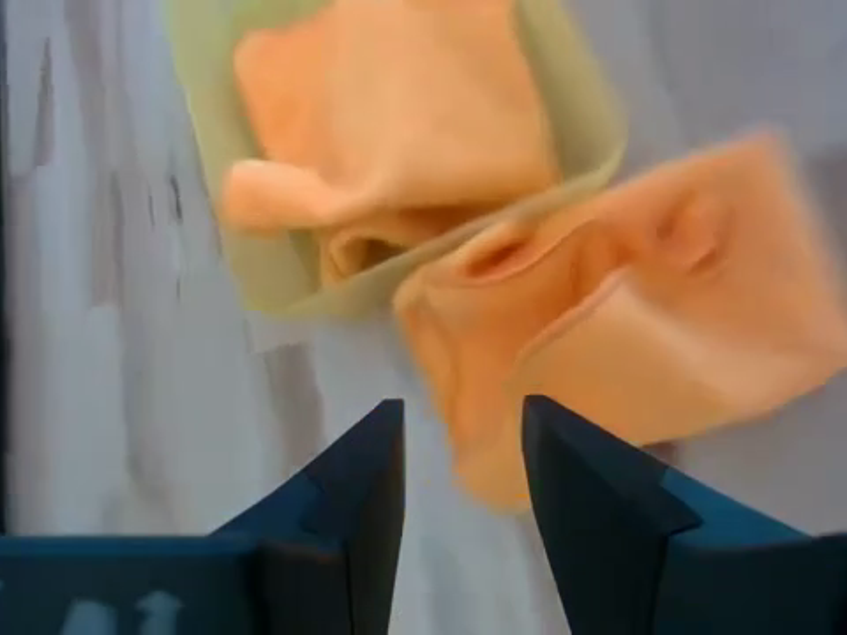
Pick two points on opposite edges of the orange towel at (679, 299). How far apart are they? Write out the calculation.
Real size ≈ 18.3 cm
Opposite edges: (434, 395), (825, 243)
Size in pixels = √((825 - 434)² + (395 - 243)²) = 420 px
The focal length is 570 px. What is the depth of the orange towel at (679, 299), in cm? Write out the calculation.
Distance from the camera = focal length · real size / size in pixels = 570 · 18.3 / 420 = 24.8 cm
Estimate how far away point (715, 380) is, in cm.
23.7
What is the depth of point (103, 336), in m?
0.368
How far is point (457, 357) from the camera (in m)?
0.262
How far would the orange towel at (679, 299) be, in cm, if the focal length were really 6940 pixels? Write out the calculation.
Distance from the camera = focal length · real size / size in pixels = 6940 · 18.3 / 420 = 302.4 cm
